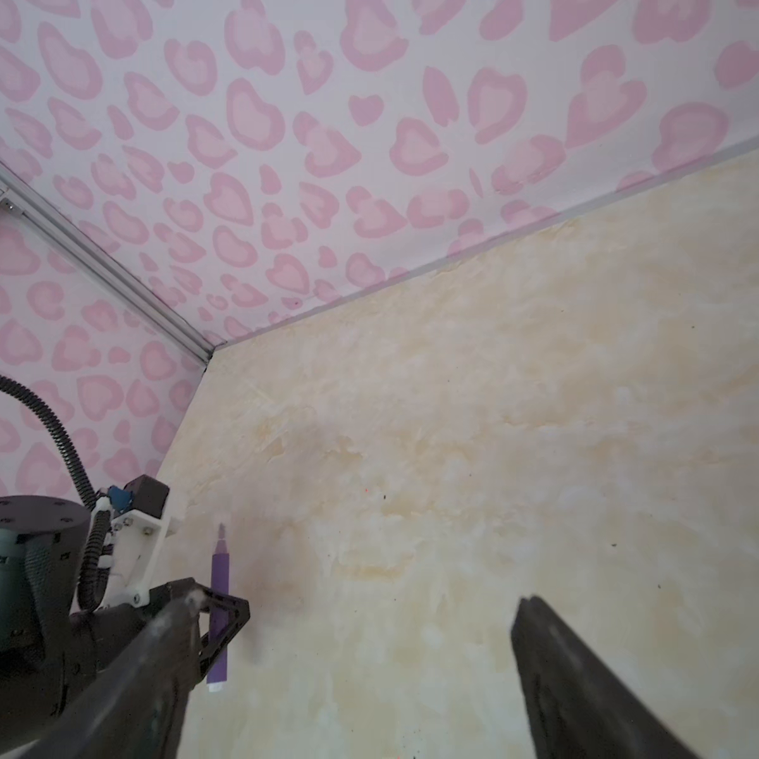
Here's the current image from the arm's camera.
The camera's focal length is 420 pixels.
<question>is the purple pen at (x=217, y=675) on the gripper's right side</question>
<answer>Nope.</answer>
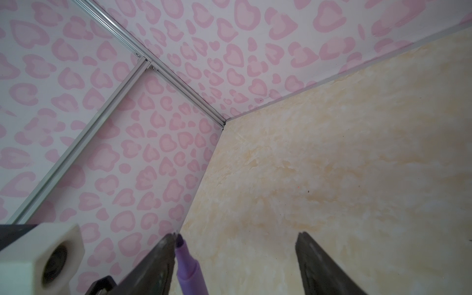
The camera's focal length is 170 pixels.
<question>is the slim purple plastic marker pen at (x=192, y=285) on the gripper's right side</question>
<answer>Nope.</answer>
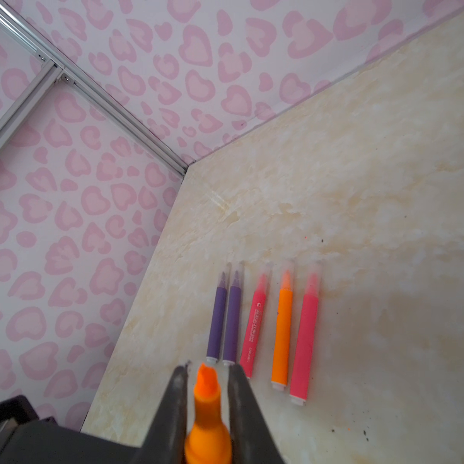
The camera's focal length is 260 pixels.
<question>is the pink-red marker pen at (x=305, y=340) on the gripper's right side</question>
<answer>Yep.</answer>
